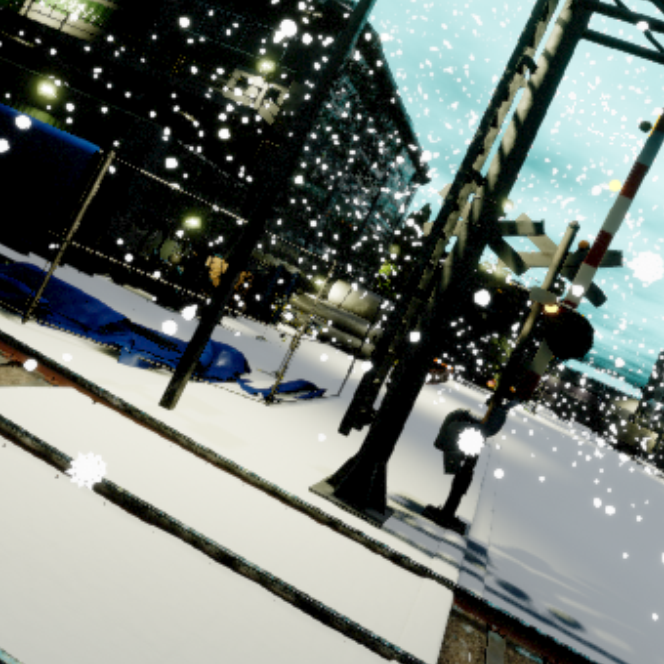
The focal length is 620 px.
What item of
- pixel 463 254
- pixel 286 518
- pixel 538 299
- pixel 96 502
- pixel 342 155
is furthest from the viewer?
pixel 342 155

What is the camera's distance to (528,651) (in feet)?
23.3

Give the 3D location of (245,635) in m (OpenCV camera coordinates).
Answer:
(-0.58, 2.12, 4.86)

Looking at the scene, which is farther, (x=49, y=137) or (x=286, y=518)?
(x=49, y=137)

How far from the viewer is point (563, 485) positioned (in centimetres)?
2243

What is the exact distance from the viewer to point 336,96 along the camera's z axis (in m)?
30.7

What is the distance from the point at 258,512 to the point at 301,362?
1519 cm

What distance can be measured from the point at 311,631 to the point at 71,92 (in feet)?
68.4

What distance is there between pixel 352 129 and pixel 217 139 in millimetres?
8917

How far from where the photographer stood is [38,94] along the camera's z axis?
2160cm

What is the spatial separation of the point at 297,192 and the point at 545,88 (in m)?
24.0

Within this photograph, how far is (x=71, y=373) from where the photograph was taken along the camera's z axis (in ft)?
28.2

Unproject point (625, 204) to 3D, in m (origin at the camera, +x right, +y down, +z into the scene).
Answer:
(4.75, -2.08, 9.42)

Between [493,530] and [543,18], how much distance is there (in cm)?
908

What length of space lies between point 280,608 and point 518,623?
3.09 meters

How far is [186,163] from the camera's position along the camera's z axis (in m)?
22.5

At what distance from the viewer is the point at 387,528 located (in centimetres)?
854

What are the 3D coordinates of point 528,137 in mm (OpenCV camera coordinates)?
(2829, -2808, 8438)

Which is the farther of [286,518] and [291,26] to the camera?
[286,518]

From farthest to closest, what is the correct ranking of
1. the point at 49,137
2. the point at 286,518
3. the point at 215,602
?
the point at 49,137 → the point at 286,518 → the point at 215,602

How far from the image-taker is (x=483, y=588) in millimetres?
8546

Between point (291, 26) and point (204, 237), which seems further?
point (204, 237)

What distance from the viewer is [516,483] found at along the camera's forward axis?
1833 cm
